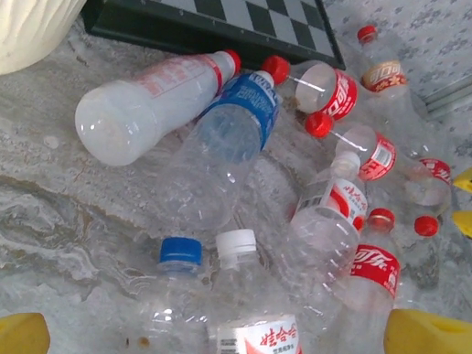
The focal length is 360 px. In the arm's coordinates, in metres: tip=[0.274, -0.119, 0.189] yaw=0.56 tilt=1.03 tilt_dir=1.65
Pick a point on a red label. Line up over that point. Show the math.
Red label: at (376, 264)
Where the gripper would land: (45, 344)
Gap right in the image ≈ 0.298 m
Gap up in the image ≈ 0.080 m
Image right, in the arm's axes = (cos(yaw), sin(yaw)) = (cos(0.56), sin(0.56)) = (0.847, 0.531)
Image up, in the arm's axes = (-sin(yaw), cos(yaw)) = (-0.531, 0.847)
Move = gap right × image right + gap up × image up = 0.298 × (0.847, 0.531) + 0.080 × (-0.531, 0.847) = (0.210, 0.226) m
Target = tip + move = (0.274, -0.119) + (0.210, 0.226) = (0.484, 0.107) m
Distance to move = √(0.210² + 0.226²) = 0.309 m
Already lined up (within 0.02 m)? 0.309 ≥ 0.02, so no
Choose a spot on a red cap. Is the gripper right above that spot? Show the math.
Red cap: at (274, 65)
Where the gripper would land: (45, 344)
Gap right in the image ≈ 0.179 m
Gap up in the image ≈ 0.289 m
Image right, in the arm's axes = (cos(yaw), sin(yaw)) = (cos(0.56), sin(0.56)) = (0.847, 0.531)
Image up, in the arm's axes = (-sin(yaw), cos(yaw)) = (-0.531, 0.847)
Move = gap right × image right + gap up × image up = 0.179 × (0.847, 0.531) + 0.289 × (-0.531, 0.847) = (-0.002, 0.340) m
Target = tip + move = (0.274, -0.119) + (-0.002, 0.340) = (0.272, 0.221) m
Distance to move = √((-0.002)² + 0.340²) = 0.340 m
Lined up (within 0.02 m)? 0.340 ≥ 0.02, so no
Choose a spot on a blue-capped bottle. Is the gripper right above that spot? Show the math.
Blue-capped bottle: at (199, 186)
Where the gripper would land: (45, 344)
Gap right in the image ≈ 0.081 m
Gap up in the image ≈ 0.114 m
Image right, in the arm's axes = (cos(yaw), sin(yaw)) = (cos(0.56), sin(0.56)) = (0.847, 0.531)
Image up, in the arm's axes = (-sin(yaw), cos(yaw)) = (-0.531, 0.847)
Move = gap right × image right + gap up × image up = 0.081 × (0.847, 0.531) + 0.114 × (-0.531, 0.847) = (0.008, 0.140) m
Target = tip + move = (0.274, -0.119) + (0.008, 0.140) = (0.282, 0.021) m
Distance to move = √(0.008² + 0.140²) = 0.140 m
Lined up (within 0.02 m)? 0.140 ≥ 0.02, so no
